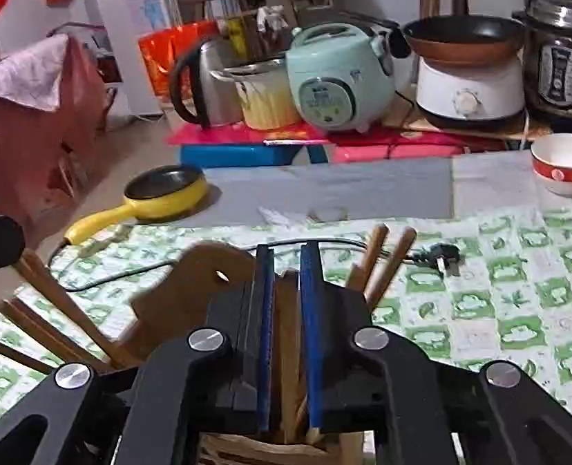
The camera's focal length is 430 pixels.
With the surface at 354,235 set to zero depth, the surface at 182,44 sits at 1.25 m.
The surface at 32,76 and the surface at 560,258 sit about 1.82 m from each other.
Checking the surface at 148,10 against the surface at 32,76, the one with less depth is the surface at 32,76.
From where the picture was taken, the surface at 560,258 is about 0.41 m away.
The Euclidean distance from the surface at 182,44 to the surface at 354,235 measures 1.63 m.
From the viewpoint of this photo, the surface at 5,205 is 1.44 m away.
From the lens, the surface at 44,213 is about 1.80 m away.
